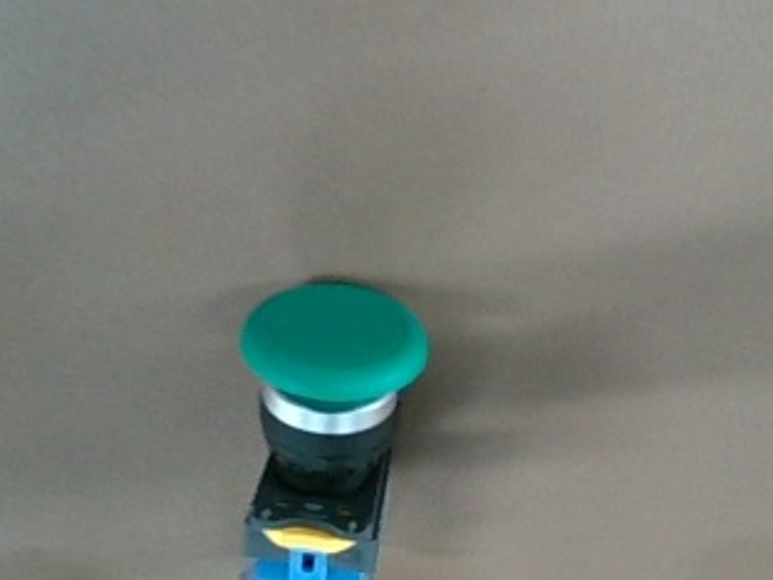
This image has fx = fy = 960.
To pick up the green button, how wide is it across? Report lengths in cm. Looks like 3.8 centimetres.
